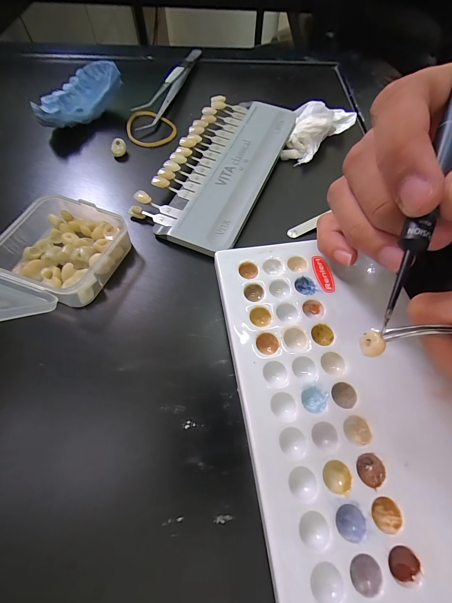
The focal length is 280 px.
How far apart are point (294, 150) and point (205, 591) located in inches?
16.66

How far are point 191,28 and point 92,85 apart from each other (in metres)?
0.206

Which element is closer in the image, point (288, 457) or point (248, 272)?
point (288, 457)

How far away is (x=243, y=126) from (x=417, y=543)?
0.812ft

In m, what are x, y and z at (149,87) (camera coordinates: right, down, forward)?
(-0.086, -0.240, 0.311)

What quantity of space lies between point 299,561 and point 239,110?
0.272 meters

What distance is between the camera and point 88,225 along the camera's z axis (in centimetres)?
16.2

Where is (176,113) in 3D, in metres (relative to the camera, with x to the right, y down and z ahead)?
(-0.043, -0.162, 0.239)

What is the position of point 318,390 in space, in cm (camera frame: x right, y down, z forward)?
(3.9, 3.8, 11.9)

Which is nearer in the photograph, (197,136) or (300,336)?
(300,336)

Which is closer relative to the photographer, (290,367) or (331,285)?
(290,367)

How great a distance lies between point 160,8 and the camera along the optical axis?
0.307 m

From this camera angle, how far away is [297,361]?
125 millimetres

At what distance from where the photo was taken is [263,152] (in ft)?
0.645

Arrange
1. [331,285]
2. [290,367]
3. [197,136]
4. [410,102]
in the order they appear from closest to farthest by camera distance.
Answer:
[410,102]
[290,367]
[331,285]
[197,136]

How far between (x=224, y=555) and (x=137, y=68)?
1.773 feet

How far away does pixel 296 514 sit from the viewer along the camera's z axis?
9.6 cm

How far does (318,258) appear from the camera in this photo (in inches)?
5.93

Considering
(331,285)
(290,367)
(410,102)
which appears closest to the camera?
(410,102)

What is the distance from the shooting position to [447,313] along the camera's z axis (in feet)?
0.303

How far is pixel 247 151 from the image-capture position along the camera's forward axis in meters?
0.196

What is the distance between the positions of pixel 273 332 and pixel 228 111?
0.188 meters

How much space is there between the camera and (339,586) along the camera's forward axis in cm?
8.9
